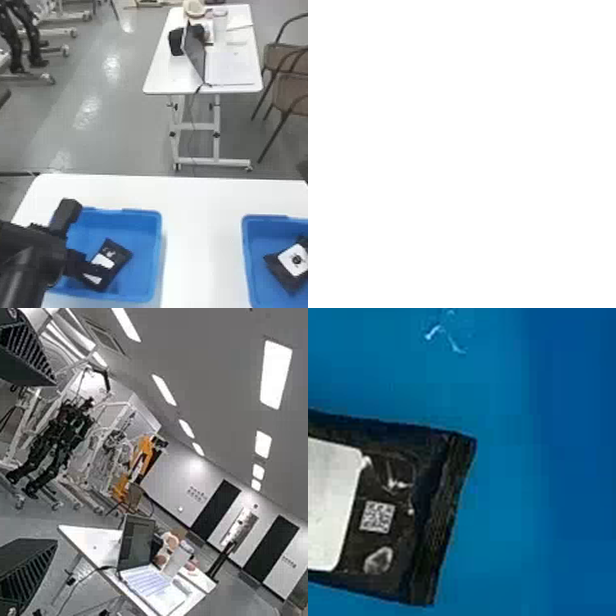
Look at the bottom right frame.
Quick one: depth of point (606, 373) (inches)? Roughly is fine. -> Point (606, 373) has a depth from the camera of 7 inches.
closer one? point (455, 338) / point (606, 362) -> Between point (455, 338) and point (606, 362), the lens is nearest to point (606, 362).
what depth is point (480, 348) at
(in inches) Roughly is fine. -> The distance between the lens and point (480, 348) is 9 inches.
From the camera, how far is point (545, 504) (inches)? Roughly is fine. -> Point (545, 504) lies at roughly 9 inches from the camera.
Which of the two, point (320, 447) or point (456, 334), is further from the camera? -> Of point (320, 447) and point (456, 334), the one farther from the camera is point (456, 334).
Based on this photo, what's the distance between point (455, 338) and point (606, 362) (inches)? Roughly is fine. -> Measured in 3D, the distance from point (455, 338) to point (606, 362) is 3 inches.
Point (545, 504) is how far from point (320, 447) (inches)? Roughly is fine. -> Straight-line distance, point (320, 447) to point (545, 504): 5 inches.
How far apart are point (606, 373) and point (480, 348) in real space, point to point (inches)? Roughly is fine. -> Straight-line distance, point (606, 373) to point (480, 348): 3 inches.
